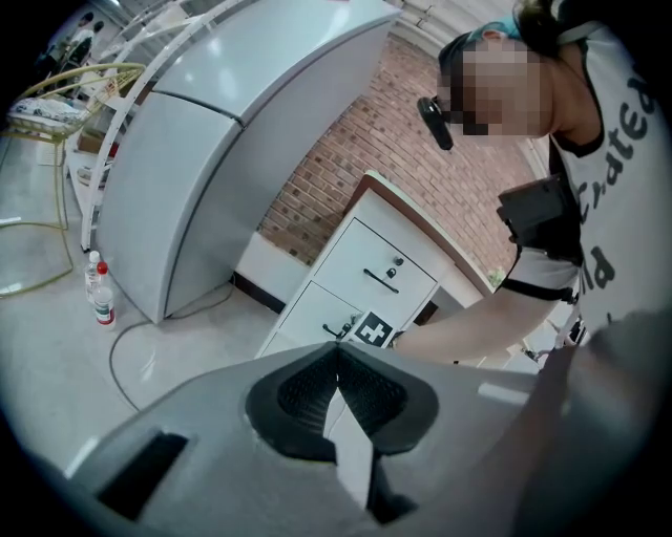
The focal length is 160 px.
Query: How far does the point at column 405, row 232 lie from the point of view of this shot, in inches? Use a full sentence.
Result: In camera coordinates, the point at column 405, row 232 has a depth of 14.3 inches.
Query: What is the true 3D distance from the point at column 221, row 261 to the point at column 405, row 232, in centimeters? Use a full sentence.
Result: The estimated distance from the point at column 405, row 232 to the point at column 221, row 261 is 74.0 centimeters.
